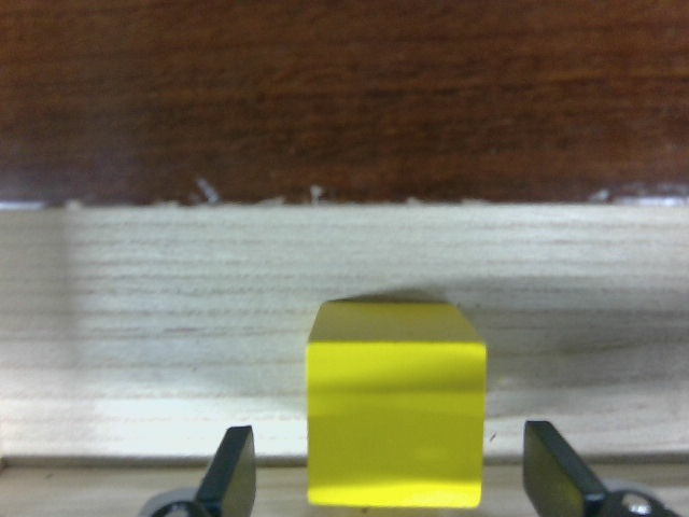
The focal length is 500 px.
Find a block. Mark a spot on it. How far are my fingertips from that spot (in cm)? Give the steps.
Where the fingertips would meet: at (385, 439), depth ≈ 16.0 cm
Block: at (395, 371), depth ≈ 13.7 cm
Forward = object depth - fingertip depth = 13.7 - 16.0 = -2.3 cm
Right of the fingertips ≈ 0.1 cm
Down from the fingertips ≈ -2.7 cm
Distance = sqrt(forward^2 + right^2 + down^2) = sqrt((-2.3)^2 + 0.1^2 + (-2.7)^2) = 3.5 cm
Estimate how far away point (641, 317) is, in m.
0.18
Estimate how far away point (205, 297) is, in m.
0.18
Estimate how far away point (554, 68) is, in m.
0.09
